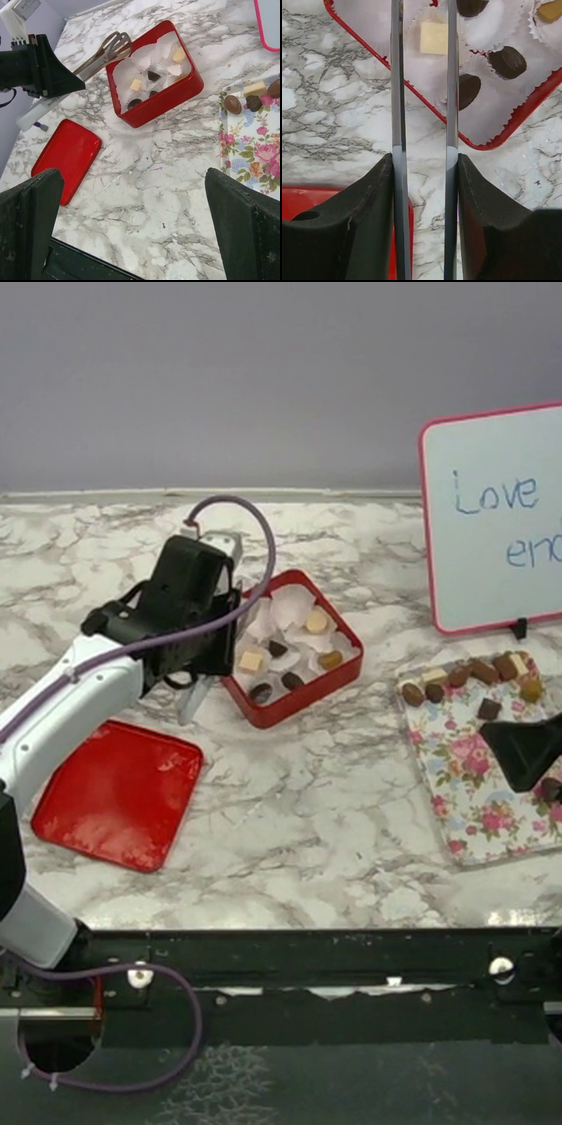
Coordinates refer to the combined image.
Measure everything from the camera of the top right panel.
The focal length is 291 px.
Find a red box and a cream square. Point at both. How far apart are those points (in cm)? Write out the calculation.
Red box: pixel (546, 88), depth ≈ 24.4 cm
Cream square: pixel (433, 38), depth ≈ 25.6 cm
Offset across the image ≈ 10.6 cm
Depth offset = 25.6 - 24.4 = 1.2 cm
Total distance = √(offset across the image² + depth offset²) = √(10.6² + 1.2²) = 10.7 cm
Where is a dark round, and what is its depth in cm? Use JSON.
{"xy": [507, 61], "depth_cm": 26.2}
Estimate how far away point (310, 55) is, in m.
0.27
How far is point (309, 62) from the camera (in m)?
0.27
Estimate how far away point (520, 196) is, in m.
0.31
